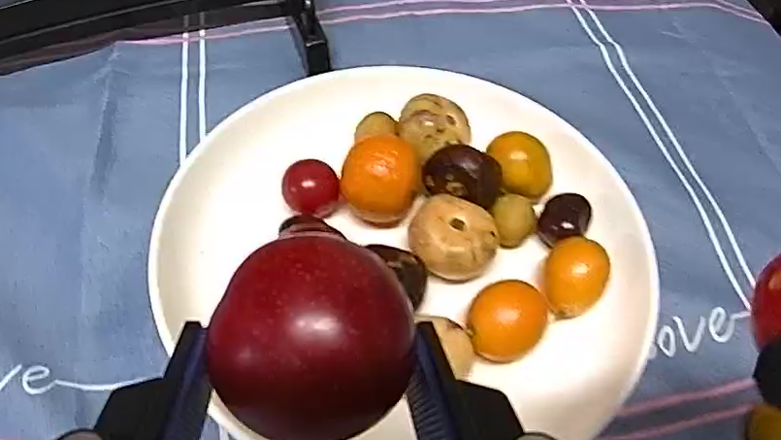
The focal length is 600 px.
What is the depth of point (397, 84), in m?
0.36
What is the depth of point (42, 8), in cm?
40.8
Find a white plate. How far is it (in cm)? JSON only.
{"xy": [221, 204], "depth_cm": 32.2}
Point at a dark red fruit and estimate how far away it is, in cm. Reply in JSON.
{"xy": [313, 322], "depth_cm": 9.9}
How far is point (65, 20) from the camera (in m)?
0.42
